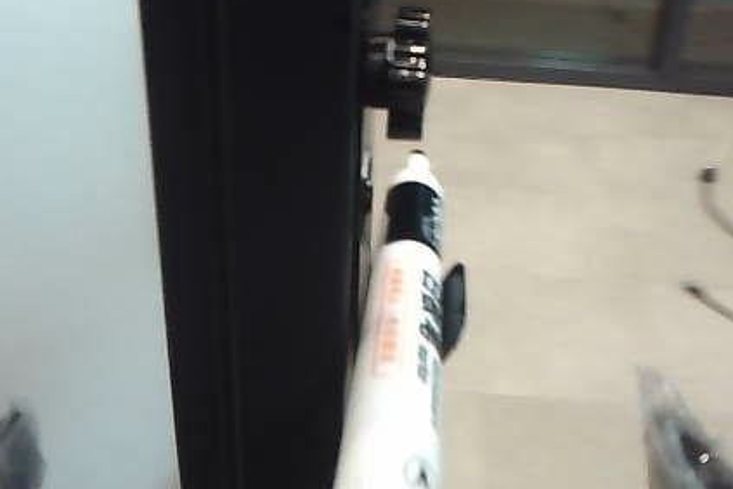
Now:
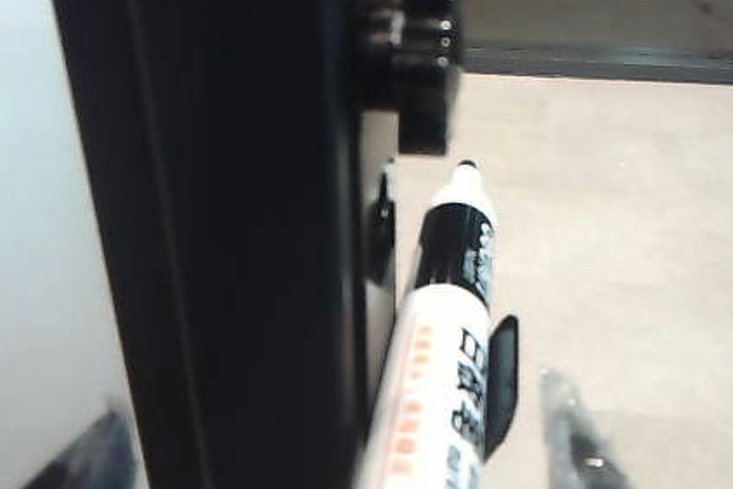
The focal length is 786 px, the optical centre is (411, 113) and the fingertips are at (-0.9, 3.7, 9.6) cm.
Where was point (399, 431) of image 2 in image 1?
[383, 335]
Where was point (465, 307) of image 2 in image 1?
[424, 256]
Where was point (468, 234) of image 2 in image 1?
[423, 205]
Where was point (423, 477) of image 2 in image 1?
[403, 364]
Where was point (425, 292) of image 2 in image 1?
[393, 246]
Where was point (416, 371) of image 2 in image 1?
[393, 298]
